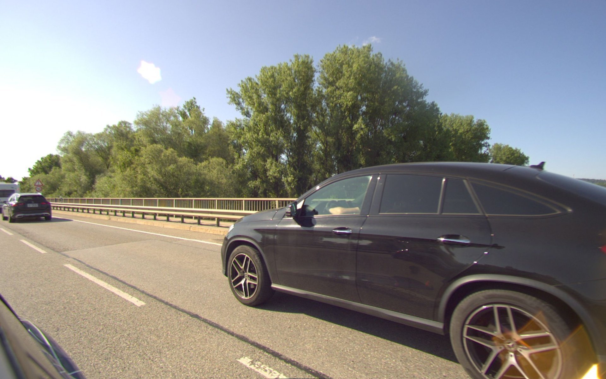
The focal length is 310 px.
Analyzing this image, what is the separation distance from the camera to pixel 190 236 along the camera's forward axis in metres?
11.2

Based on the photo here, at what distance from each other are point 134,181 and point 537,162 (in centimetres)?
2714

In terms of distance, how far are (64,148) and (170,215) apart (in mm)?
57378

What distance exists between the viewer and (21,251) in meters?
8.79

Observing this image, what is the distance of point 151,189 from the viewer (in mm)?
26102

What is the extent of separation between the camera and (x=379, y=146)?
177ft

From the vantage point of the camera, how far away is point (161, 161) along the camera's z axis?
2755 centimetres

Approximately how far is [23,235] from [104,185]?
3421 cm

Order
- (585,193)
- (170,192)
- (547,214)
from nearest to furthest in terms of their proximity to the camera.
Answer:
1. (585,193)
2. (547,214)
3. (170,192)

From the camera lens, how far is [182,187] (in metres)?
27.7

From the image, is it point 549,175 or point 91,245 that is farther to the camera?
point 91,245

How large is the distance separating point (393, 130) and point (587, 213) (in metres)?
52.8

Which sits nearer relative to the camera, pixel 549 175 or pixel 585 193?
pixel 585 193

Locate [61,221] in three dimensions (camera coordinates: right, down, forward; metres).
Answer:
(-15.27, 2.08, 20.32)

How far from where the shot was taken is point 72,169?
193 ft

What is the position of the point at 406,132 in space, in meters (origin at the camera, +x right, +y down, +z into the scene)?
(18.09, -9.18, 52.85)

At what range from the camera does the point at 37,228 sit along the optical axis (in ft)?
53.0

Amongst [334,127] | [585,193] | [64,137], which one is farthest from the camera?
[64,137]

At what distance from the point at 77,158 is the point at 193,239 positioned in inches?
2135

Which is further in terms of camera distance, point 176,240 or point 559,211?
point 176,240

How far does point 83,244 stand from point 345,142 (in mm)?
52157

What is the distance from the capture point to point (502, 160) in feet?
8.14

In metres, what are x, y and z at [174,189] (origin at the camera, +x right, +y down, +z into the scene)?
(-10.49, 0.13, 26.58)
